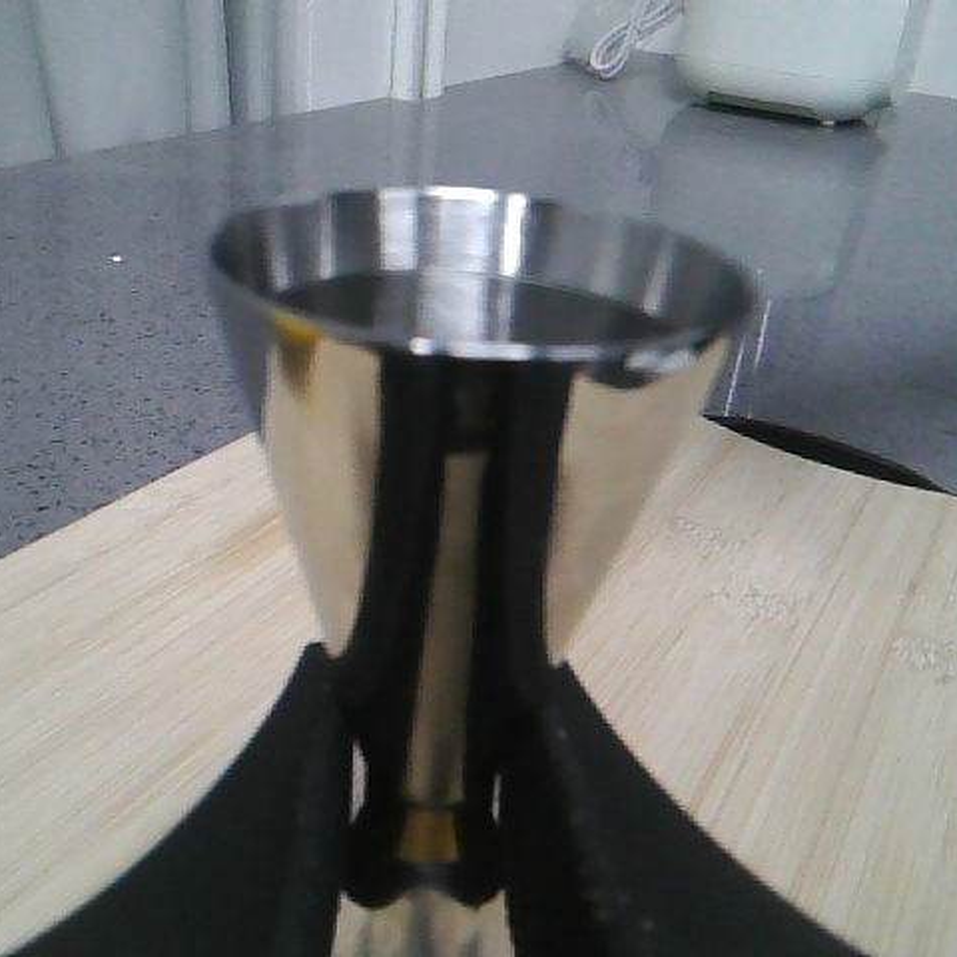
For a straight-on approach to the pouring lip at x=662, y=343, shift the end effector 1 cm to the right and 5 cm up.
The fingertips will meet the jigger at x=477, y=367 after a gripper-frame move of 0 cm to the right, 5 cm up and 4 cm back.
